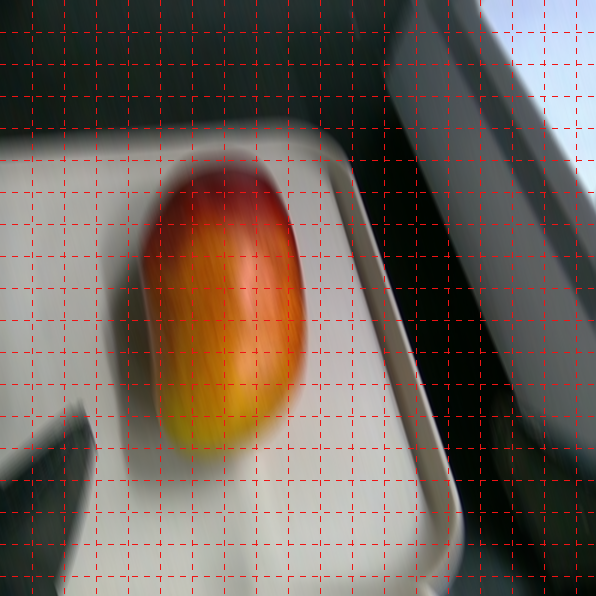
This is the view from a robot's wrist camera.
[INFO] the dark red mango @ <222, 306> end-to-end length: 11 centimeters
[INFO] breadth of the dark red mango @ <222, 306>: 6 centimeters
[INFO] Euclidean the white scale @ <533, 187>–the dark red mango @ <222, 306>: 10 centimeters
